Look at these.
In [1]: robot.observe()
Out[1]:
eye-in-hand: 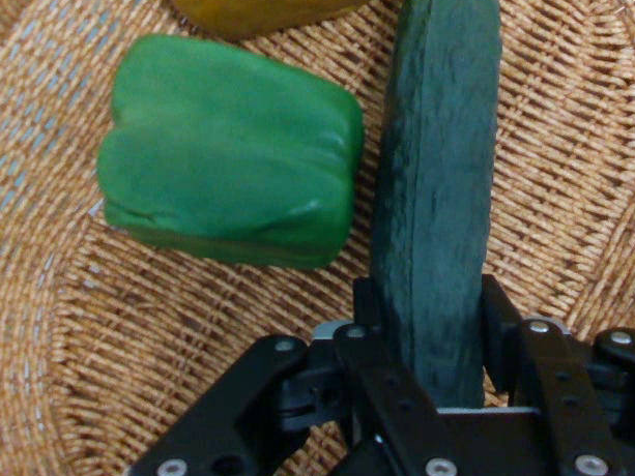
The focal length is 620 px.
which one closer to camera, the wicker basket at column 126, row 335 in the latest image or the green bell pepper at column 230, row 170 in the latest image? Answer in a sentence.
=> Of the green bell pepper at column 230, row 170 in the latest image and the wicker basket at column 126, row 335 in the latest image, the one nearer the lens is the green bell pepper.
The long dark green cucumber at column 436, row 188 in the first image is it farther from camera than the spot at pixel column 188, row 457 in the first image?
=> Yes.
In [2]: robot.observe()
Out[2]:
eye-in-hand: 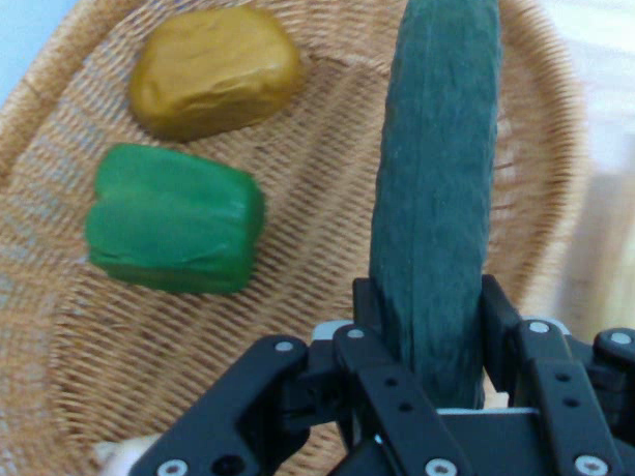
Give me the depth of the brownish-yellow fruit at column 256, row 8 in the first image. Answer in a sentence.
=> The distance from the camera to the brownish-yellow fruit at column 256, row 8 in the first image comes out to 23.2 centimeters.
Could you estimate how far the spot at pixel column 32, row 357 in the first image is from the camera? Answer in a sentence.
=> The spot at pixel column 32, row 357 in the first image is at a depth of 23.5 centimeters.
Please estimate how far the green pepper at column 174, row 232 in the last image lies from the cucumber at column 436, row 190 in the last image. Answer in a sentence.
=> The segment joining the green pepper at column 174, row 232 in the last image and the cucumber at column 436, row 190 in the last image has a length of 16.2 centimeters.
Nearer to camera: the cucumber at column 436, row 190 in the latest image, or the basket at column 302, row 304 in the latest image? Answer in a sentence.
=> Looking at the cucumber at column 436, row 190 in the latest image and the basket at column 302, row 304 in the latest image, the camera sits closer to the cucumber.
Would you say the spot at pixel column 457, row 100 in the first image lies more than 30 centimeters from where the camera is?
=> No.
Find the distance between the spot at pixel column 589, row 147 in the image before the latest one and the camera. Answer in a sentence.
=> The depth of the spot at pixel column 589, row 147 in the image before the latest one is 23.6 centimeters.
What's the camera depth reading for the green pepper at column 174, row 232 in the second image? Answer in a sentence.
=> In camera coordinates, the green pepper at column 174, row 232 in the second image has a depth of 29.7 centimeters.
